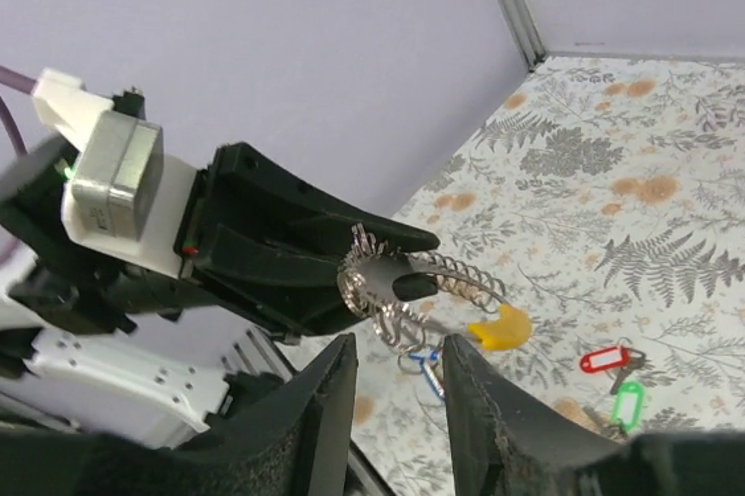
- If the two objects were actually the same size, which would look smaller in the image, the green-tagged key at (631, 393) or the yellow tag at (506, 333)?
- The green-tagged key
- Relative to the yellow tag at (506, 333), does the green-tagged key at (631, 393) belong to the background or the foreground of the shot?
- The background
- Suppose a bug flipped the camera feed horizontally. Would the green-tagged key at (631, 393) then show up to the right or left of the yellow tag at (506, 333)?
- Left
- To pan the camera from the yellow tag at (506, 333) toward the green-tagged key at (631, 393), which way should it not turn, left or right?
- Left
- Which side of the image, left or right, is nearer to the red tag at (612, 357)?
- Right
